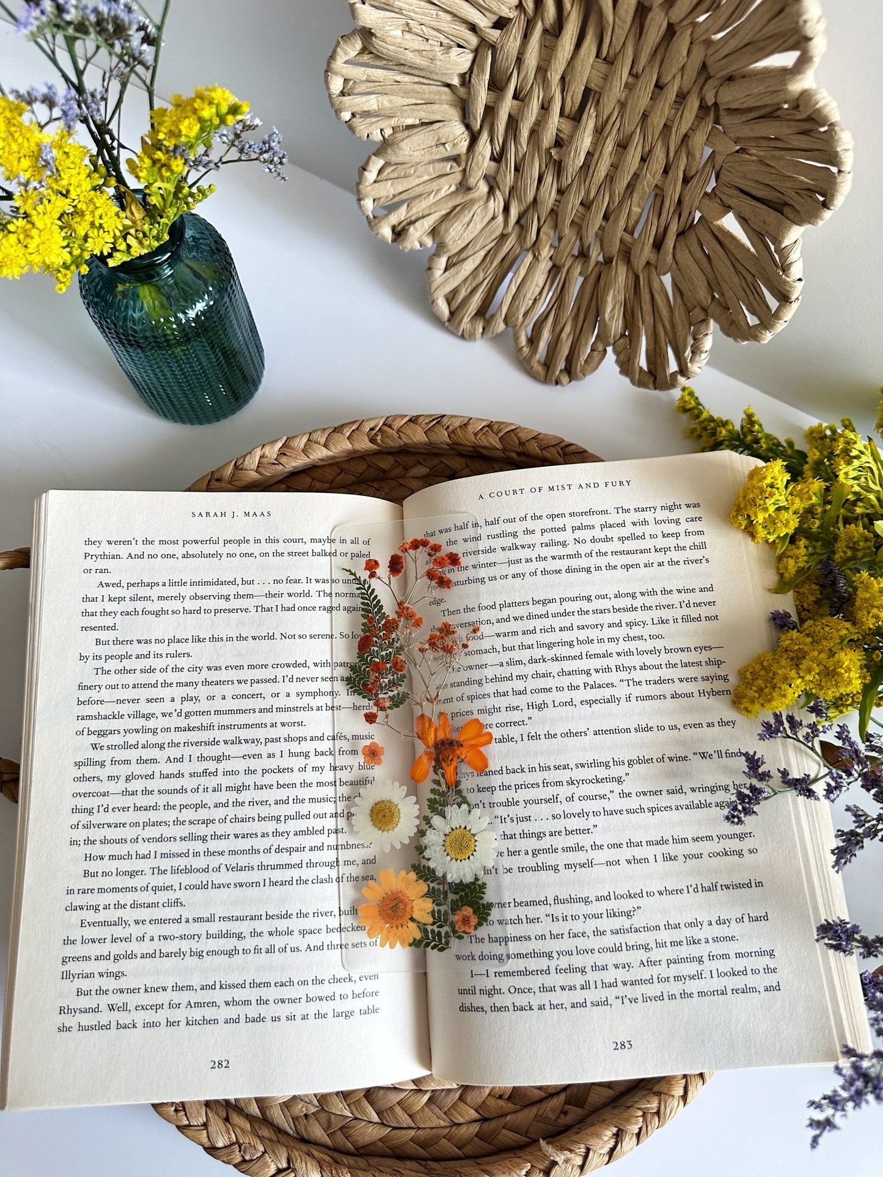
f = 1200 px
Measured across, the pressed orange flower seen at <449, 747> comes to 2.6 centimetres.
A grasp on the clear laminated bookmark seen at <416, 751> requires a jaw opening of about 5.4 centimetres.
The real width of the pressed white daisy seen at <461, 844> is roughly 2.4 centimetres.
